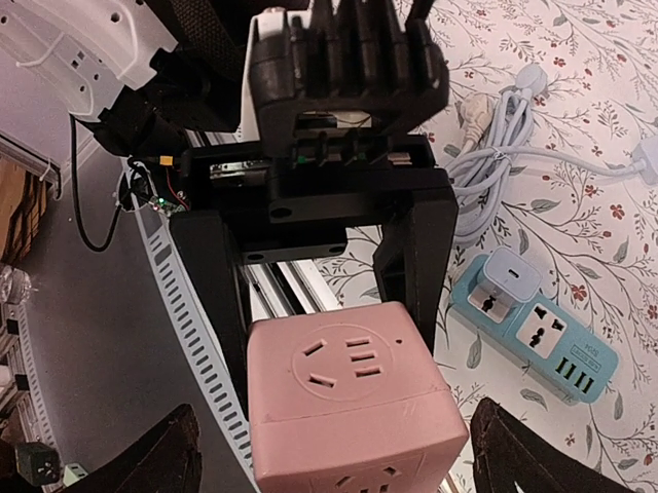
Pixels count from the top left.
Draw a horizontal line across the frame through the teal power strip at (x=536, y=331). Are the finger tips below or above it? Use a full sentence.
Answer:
In the frame, the finger tips are below the teal power strip at (x=536, y=331).
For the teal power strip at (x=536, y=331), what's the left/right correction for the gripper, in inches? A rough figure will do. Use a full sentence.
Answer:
To line the gripper up with the teal power strip at (x=536, y=331), it needs to move 6in right.
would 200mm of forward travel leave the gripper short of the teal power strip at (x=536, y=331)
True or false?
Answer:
False
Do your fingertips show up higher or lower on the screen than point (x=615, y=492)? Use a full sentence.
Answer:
In the photo, the fingertips appear higher than point (x=615, y=492).
